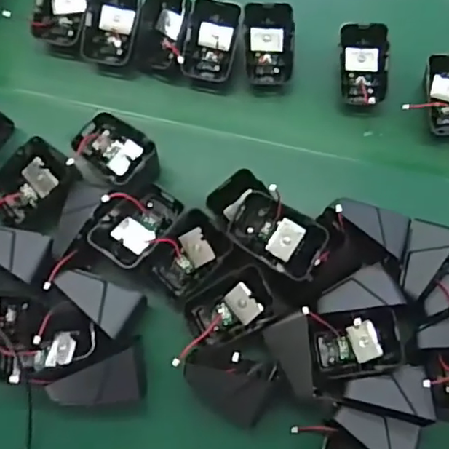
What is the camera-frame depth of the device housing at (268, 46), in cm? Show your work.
Opposite edges: (266, 3), (266, 90)
Physical size across the view ≈ 7.7 cm
Apparent size = 90 - 3 = 87 px
Focal length ≈ 560 px
Distance = focal length · physical size / apparent size = 560 · 7.7 / 87 = 49.6 cm
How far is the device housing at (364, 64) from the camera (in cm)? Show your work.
Opposite edges: (365, 23), (365, 107)
Physical size across the view ≈ 7.3 cm
Apparent size = 107 - 23 = 84 px
Distance = focal length · physical size / apparent size = 560 · 7.3 / 84 = 48.7 cm
